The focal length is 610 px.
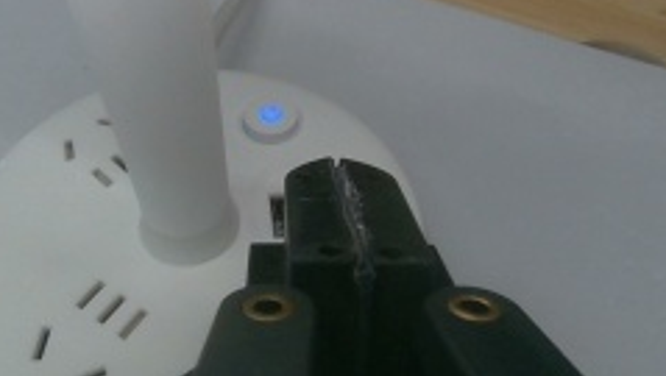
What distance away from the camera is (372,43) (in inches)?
9.59

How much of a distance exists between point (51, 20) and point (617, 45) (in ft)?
0.82

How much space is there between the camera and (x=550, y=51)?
0.819 ft

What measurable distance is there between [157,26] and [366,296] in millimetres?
51

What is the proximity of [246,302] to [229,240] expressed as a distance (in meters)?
0.07

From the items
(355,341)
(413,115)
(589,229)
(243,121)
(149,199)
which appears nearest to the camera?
(355,341)

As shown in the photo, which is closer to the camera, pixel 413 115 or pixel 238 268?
pixel 238 268

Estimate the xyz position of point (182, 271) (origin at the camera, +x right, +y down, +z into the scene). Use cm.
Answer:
(-3.5, 1.9, 13.9)

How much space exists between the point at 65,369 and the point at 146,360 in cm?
1.7

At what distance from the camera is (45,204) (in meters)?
0.15

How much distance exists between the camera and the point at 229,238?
14.3 centimetres

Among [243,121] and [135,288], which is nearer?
[135,288]

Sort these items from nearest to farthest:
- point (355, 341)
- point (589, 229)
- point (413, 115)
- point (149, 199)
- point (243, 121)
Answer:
point (355, 341) < point (149, 199) < point (243, 121) < point (589, 229) < point (413, 115)

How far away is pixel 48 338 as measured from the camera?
12.7 cm

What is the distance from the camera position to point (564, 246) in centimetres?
19.1

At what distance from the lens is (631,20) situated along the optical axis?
302 mm

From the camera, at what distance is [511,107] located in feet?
0.74

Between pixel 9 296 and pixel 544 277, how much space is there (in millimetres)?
145

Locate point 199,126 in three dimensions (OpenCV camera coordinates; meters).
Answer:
(-0.025, -0.012, 0.113)

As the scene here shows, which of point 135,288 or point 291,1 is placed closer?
point 135,288

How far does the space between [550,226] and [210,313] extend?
0.11m

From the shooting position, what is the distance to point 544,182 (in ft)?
0.68

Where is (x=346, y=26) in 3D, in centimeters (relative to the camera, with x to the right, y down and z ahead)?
(0.5, -6.6, 24.9)
